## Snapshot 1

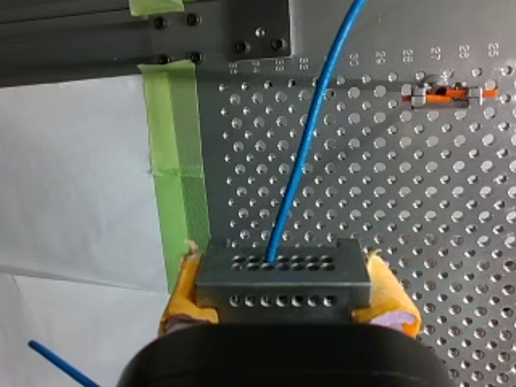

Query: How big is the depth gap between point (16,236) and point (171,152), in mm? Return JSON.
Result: {"result_mm": 84}
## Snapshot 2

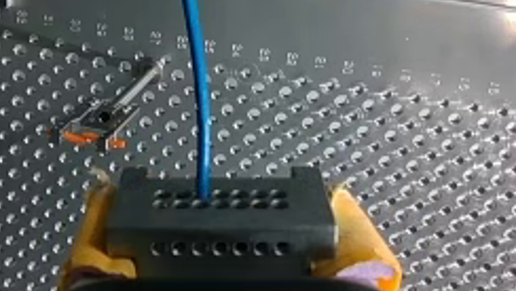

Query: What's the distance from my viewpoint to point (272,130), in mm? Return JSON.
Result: {"result_mm": 473}
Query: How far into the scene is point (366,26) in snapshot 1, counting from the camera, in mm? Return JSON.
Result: {"result_mm": 372}
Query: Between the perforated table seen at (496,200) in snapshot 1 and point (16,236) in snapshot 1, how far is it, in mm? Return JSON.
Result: {"result_mm": 469}
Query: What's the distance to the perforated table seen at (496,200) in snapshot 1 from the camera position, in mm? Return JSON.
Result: {"result_mm": 372}
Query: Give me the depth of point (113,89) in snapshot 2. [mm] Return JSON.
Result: {"result_mm": 468}
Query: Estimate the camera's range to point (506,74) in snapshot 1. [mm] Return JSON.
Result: {"result_mm": 352}
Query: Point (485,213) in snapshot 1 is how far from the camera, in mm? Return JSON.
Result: {"result_mm": 377}
